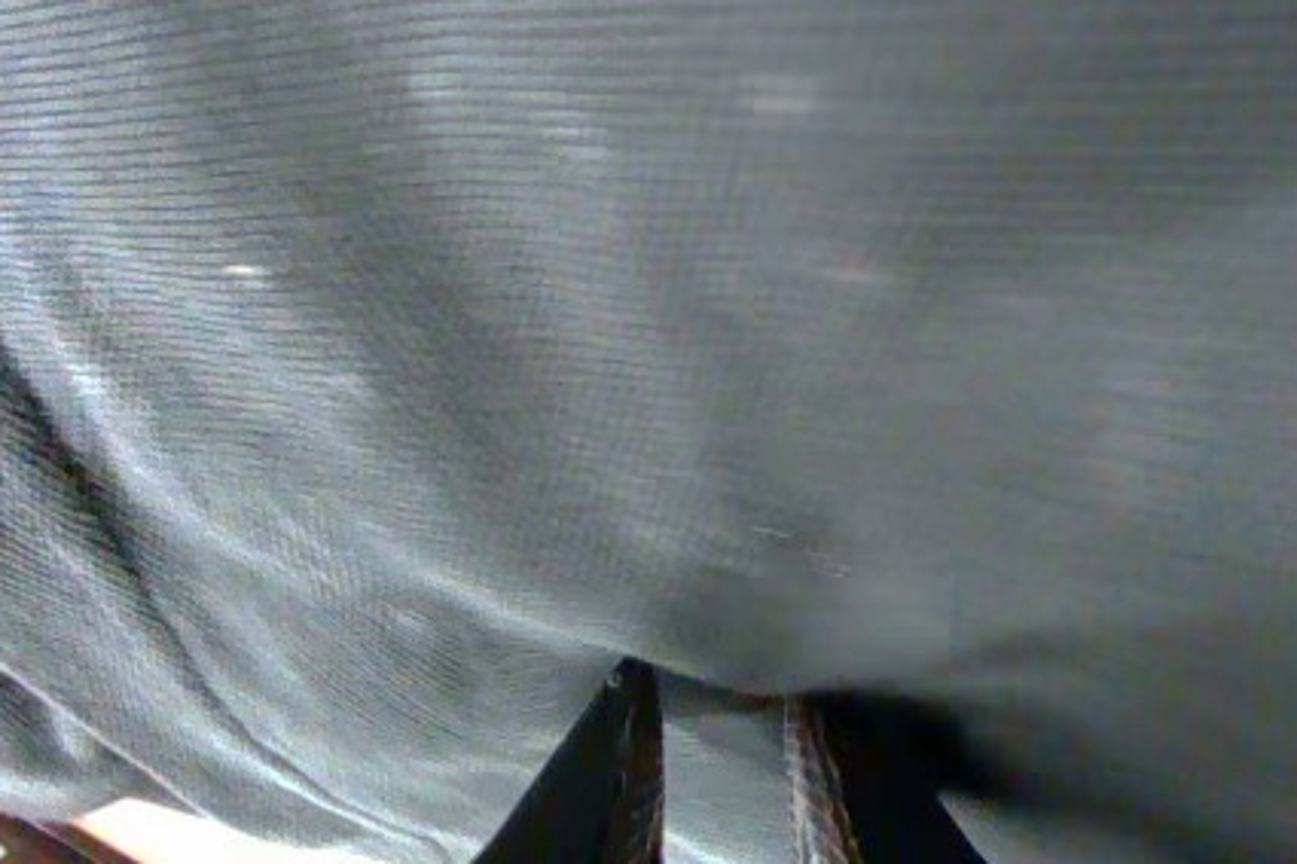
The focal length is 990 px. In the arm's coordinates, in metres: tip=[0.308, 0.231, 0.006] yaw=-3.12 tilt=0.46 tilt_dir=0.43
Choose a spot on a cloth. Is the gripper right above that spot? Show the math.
Cloth: at (920, 251)
Going straight down, the gripper lands at: (742, 705)
Offset right in the image ≈ 0.012 m
Offset up in the image ≈ 0.053 m
Image right, in the arm's axes = (cos(yaw), sin(yaw)) = (cos(-3.12), sin(-3.12)) = (-1.000, -0.022)
Image up, in the arm's axes = (-sin(yaw), cos(yaw)) = (0.022, -1.000)
Move = offset right · image right + offset up · image up = 0.012 · (-1.000, -0.022) + 0.053 · (0.022, -1.000) = (-0.011, -0.053) m
Goal = tip + move = (0.308, 0.231) + (-0.011, -0.053) = (0.297, 0.178) m
Distance to move = √((-0.011)² + (-0.053)²) = 0.054 m
Lined up (within 0.02 m)? 0.054 ≥ 0.02, so no
